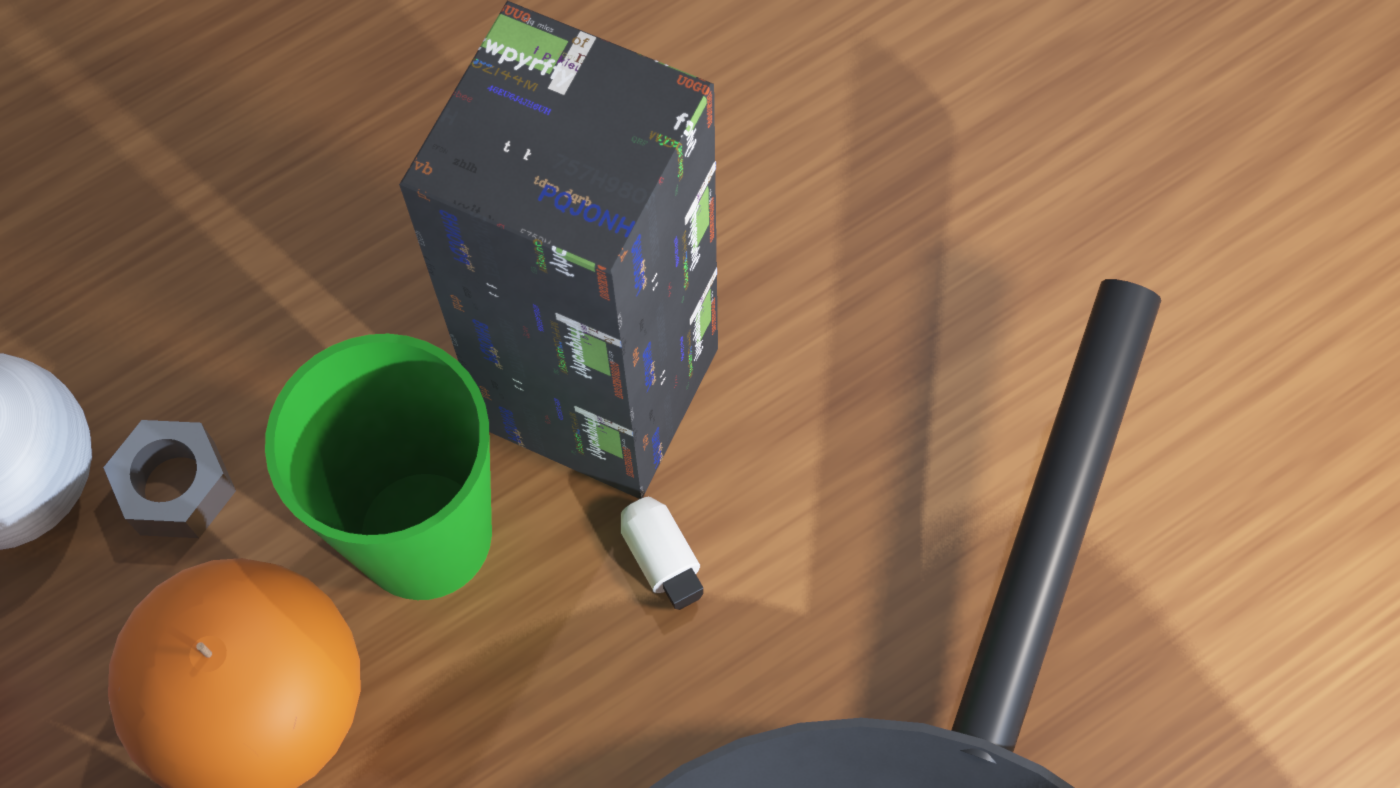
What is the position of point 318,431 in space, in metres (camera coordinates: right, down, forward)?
(-0.130, 0.013, 0.676)

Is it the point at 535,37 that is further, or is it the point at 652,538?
the point at 652,538

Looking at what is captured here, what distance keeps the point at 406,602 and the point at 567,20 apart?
25.3 centimetres

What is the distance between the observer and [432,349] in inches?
25.64

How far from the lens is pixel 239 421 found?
0.756m

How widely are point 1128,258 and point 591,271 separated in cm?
29.3

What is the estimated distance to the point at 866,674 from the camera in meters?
0.716

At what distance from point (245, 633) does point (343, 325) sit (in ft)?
0.531

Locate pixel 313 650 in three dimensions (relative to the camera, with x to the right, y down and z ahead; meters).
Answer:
(-0.128, 0.085, 0.655)

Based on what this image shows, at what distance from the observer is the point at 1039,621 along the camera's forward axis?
670 millimetres

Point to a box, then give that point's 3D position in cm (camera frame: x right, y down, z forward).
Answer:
(574, 242), at (-3.5, -4.3, 55.8)

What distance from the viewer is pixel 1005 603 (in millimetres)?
673

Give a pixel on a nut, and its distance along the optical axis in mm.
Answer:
(155, 451), 739 mm

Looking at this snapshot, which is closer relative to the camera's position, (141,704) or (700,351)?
(141,704)

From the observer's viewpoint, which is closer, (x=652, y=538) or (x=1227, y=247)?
(x=652, y=538)

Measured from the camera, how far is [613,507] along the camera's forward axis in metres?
0.741

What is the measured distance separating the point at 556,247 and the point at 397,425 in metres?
0.171

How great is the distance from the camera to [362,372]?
2.192 ft

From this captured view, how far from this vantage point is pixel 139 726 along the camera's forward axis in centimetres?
64.6
